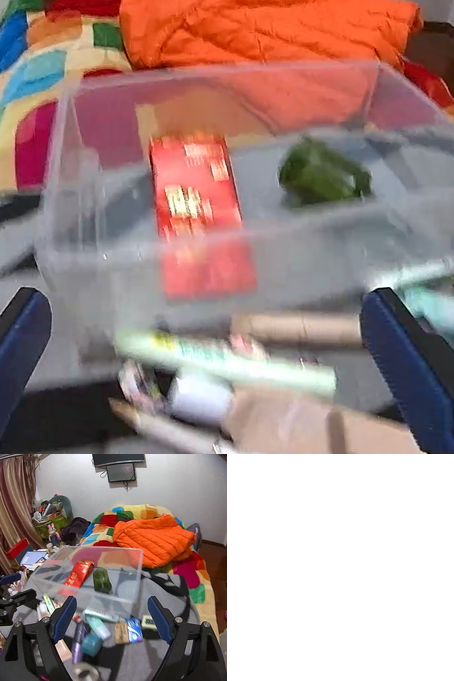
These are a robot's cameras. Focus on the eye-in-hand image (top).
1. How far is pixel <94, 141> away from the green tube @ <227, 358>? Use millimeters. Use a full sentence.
The segment joining pixel <94, 141> and the green tube @ <227, 358> has a length of 193 millimeters.
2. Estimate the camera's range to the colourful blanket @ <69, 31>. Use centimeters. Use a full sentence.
In camera coordinates, the colourful blanket @ <69, 31> has a depth of 63.1 centimeters.
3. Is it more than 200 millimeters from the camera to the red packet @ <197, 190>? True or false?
True
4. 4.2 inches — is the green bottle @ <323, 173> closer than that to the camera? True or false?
False
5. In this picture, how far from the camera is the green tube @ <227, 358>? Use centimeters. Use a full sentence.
The distance from the camera to the green tube @ <227, 358> is 18.2 centimeters.
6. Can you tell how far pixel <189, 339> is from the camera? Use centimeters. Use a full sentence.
The camera is separated from pixel <189, 339> by 21.0 centimeters.
